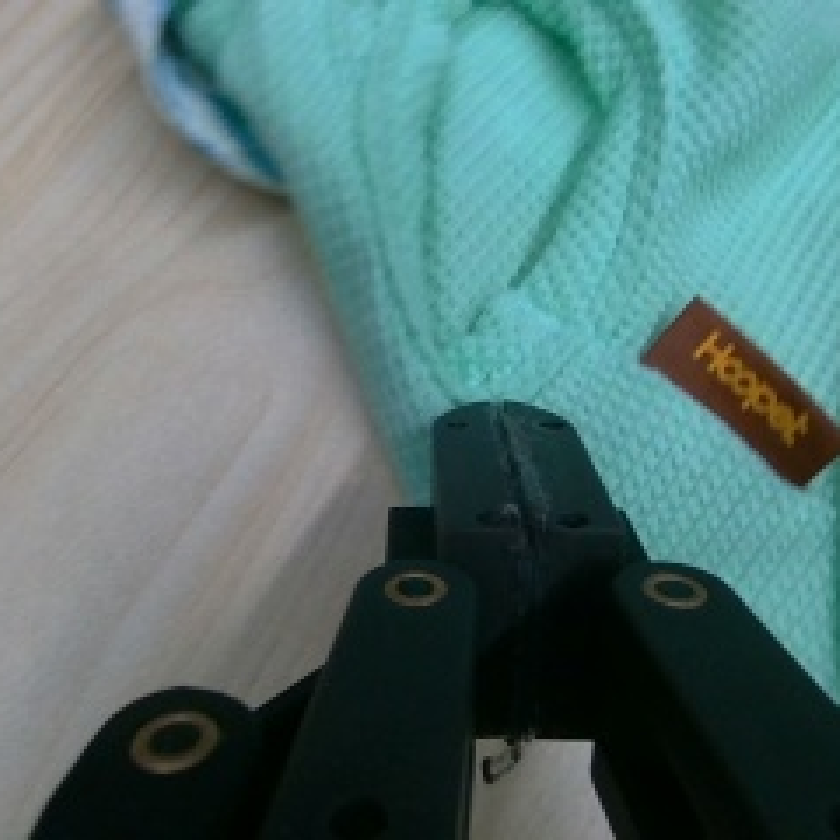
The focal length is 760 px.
Operator: Along its longest axis, how long is the small brown woven label (cm)? A rough figure will do.
Robot: 3 centimeters or so.
